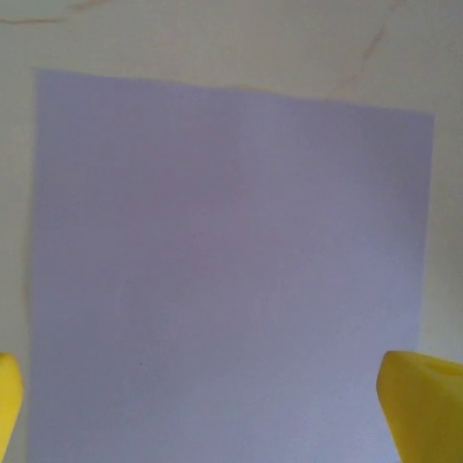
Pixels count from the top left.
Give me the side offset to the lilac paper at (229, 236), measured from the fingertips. 15 millimeters to the right, more or less.
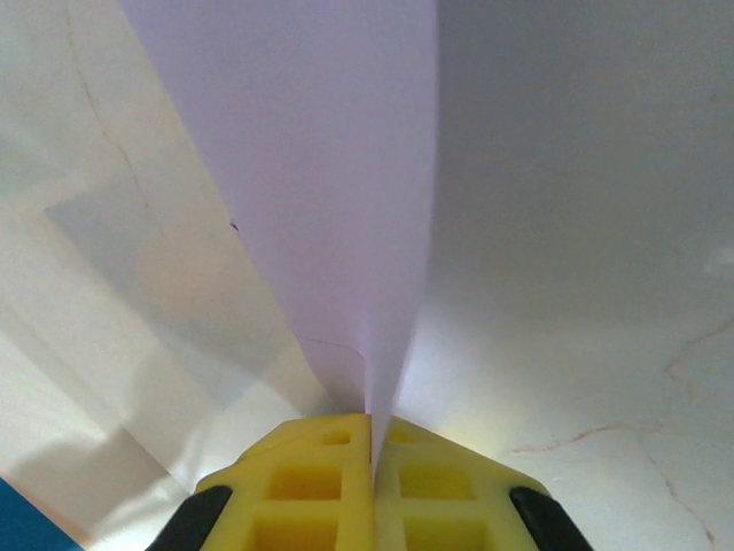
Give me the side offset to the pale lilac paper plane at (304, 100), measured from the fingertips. 14 millimeters to the left, more or less.
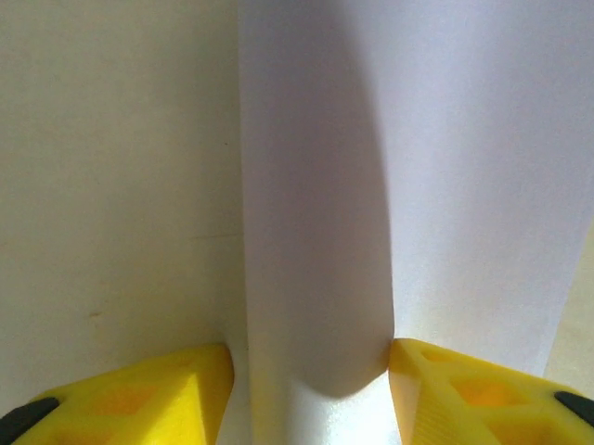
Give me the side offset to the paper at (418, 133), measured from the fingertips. 23 millimeters to the right, more or less.
